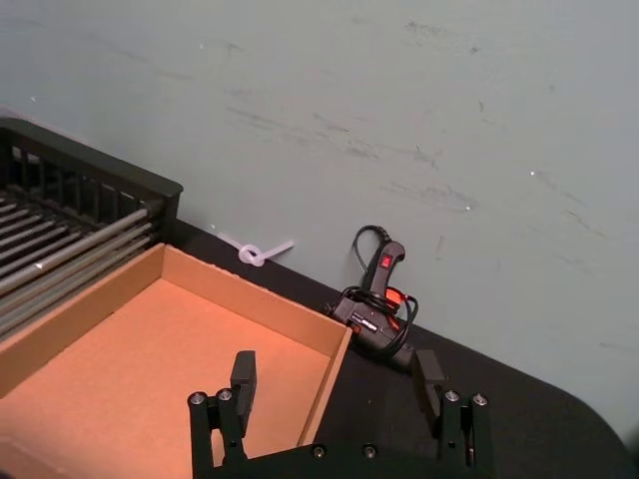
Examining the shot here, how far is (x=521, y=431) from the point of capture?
0.359 m

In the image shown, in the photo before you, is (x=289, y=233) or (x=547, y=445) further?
(x=289, y=233)

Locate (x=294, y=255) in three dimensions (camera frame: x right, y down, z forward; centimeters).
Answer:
(-3.3, 1.3, 46.6)

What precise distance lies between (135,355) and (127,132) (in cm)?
29.7

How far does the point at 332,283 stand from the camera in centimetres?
46.3

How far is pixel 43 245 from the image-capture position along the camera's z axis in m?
0.378

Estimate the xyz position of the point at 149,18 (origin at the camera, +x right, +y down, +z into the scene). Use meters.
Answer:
(-0.183, -0.240, 0.412)

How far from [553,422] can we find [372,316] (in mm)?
205

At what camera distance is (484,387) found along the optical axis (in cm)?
39.4

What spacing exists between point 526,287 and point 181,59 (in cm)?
43.0

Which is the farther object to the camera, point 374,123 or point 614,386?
point 614,386

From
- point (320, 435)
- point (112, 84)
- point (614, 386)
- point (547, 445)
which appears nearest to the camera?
point (320, 435)

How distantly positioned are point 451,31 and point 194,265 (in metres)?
0.308

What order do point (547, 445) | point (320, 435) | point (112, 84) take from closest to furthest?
point (320, 435), point (547, 445), point (112, 84)

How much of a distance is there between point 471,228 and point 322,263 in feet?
0.547

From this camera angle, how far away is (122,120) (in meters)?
0.474

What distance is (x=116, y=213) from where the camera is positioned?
39.5 cm

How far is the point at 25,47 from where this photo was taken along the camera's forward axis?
482 millimetres

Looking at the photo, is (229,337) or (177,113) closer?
(229,337)

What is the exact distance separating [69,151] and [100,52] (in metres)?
0.147

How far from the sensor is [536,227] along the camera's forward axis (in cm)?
36.4

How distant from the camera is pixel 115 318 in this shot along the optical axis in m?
0.334

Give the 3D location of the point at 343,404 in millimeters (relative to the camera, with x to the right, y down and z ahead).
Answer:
(18, 133, 327)
